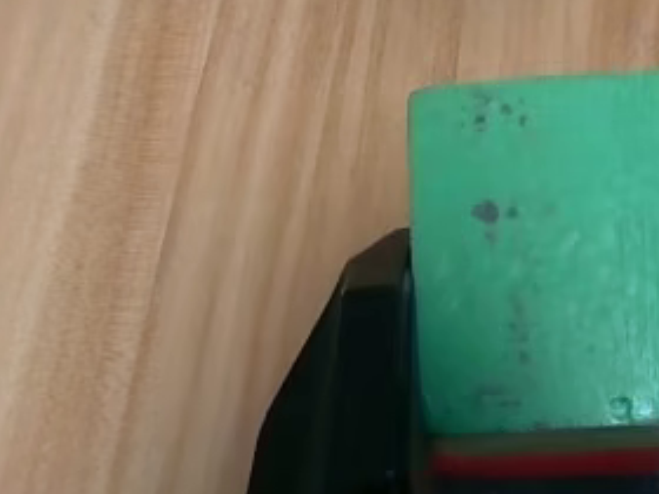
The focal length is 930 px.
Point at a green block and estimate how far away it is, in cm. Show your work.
Position in the image: (606, 250)
Edge pixels: (587, 74), (610, 426)
Size in the image = sqrt((610 - 587)^2 + (426 - 74)^2) = 353 px
True size ≈ 3.9 cm
Depth = focal length * true size / size in the image = 930 * 3.9 / 353 = 10.3 cm
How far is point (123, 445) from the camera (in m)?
0.174
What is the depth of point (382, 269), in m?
0.107
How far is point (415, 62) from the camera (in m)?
0.207
